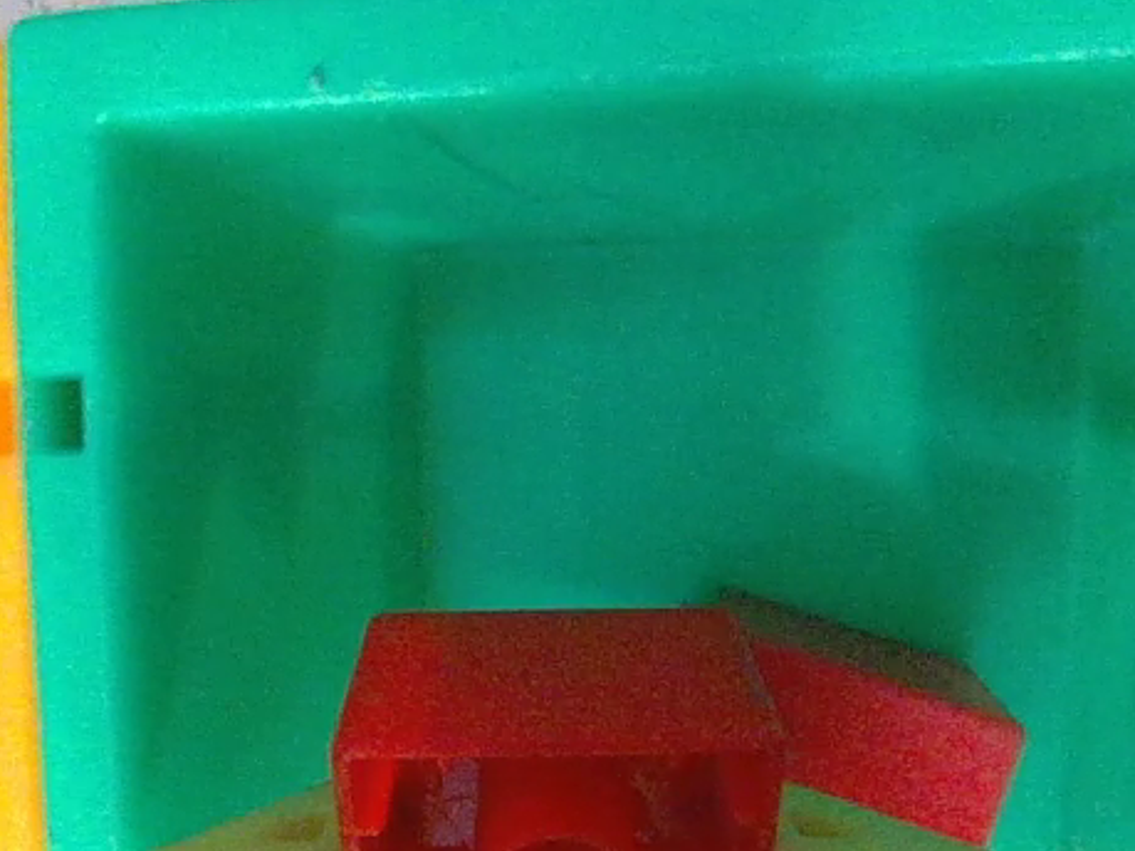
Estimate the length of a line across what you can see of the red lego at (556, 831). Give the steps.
Real span ≈ 3.0 cm
Endpoints: (342, 831), (772, 831)
Span in pixels = 772 − 342 = 430 px
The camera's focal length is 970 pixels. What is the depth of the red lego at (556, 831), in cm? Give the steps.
Depth = focal length × real span / span in pixels = 970 × 3.0 / 430 = 6.8 cm
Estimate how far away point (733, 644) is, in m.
0.077
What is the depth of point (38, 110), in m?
0.084
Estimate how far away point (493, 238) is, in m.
0.143
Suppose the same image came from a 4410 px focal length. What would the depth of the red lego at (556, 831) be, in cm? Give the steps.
Depth = focal length × real span / span in pixels = 4410 × 3.0 / 430 = 30.8 cm
